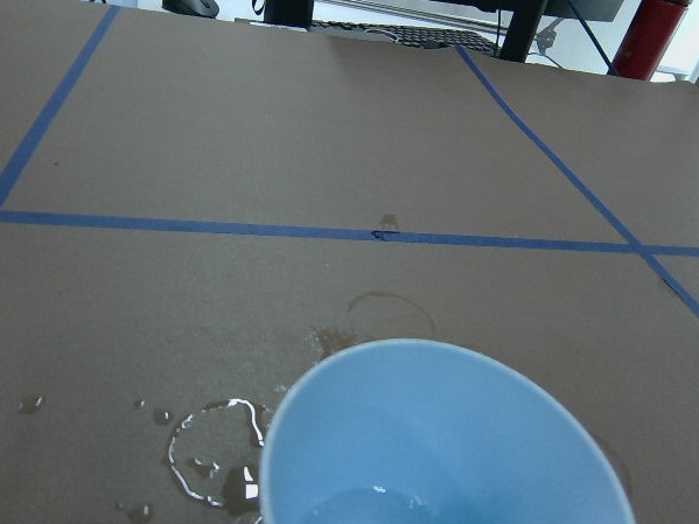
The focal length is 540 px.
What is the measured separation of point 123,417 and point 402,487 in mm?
106

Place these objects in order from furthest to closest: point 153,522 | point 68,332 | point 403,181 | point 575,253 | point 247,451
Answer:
1. point 403,181
2. point 575,253
3. point 68,332
4. point 247,451
5. point 153,522

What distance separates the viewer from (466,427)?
14.4cm

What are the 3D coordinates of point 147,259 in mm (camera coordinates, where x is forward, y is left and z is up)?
(268, 101, 1)

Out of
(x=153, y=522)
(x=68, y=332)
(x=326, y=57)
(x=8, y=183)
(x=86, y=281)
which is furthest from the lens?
(x=326, y=57)

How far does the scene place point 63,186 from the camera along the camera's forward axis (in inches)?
11.92

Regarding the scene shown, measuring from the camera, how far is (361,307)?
10.66 inches

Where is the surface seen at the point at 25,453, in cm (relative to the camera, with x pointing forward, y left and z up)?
(18.1, 11.1, -6.5)

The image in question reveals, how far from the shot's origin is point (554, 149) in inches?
18.95

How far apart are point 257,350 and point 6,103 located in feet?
0.909

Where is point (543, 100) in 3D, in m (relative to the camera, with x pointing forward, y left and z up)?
(0.584, -0.209, 0.174)

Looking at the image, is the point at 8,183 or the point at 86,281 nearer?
the point at 86,281

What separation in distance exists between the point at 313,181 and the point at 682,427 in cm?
24.6

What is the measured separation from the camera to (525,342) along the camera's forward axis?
0.274 m

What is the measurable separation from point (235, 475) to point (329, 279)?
0.118 m

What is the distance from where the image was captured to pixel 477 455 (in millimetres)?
144

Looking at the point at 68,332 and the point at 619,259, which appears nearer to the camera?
the point at 68,332

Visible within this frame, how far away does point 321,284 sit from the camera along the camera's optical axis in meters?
0.279

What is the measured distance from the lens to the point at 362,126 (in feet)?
1.455

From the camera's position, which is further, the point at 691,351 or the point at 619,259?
the point at 619,259

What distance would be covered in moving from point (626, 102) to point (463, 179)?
35.9 centimetres

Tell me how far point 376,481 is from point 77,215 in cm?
21.6

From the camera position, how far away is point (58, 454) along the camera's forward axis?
183 millimetres
